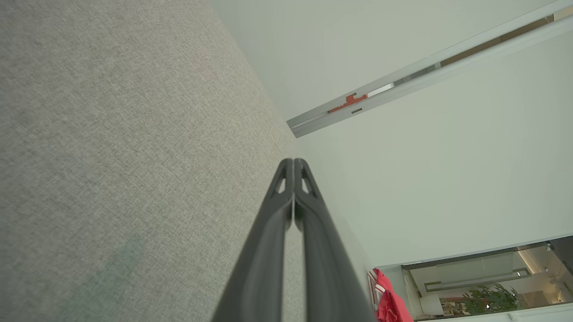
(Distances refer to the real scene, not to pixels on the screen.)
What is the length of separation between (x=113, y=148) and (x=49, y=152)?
1.34 inches

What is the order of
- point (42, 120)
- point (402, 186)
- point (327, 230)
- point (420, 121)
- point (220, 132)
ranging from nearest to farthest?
1. point (327, 230)
2. point (42, 120)
3. point (220, 132)
4. point (420, 121)
5. point (402, 186)

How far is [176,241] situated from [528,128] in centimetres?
101.4

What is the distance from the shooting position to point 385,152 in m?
0.797

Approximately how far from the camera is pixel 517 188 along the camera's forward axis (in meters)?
0.798

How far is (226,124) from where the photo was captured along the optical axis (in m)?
0.265

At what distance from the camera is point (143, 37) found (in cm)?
20.5

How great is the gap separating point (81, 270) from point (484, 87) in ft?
2.986

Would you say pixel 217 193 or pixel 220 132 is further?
pixel 220 132

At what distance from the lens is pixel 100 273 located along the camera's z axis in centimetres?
12.6

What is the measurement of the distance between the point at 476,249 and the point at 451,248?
0.108 meters

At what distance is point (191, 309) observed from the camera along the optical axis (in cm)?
16.4

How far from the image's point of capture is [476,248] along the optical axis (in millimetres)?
1005

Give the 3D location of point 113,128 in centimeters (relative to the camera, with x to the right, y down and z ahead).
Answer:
(-12.6, -1.8, 15.6)

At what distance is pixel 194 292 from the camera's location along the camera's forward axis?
6.68 inches

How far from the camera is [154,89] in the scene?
19.5cm

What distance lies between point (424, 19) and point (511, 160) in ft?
1.962

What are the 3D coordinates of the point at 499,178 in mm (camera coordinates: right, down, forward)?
(795, 95, 787)

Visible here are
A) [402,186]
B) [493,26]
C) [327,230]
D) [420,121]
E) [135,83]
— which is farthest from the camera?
[402,186]

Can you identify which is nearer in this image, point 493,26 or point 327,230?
point 327,230

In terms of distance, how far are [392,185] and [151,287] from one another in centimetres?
89.3

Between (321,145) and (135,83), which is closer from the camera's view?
(135,83)

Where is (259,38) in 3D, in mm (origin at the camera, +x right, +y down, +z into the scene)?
(-83, -348, 658)
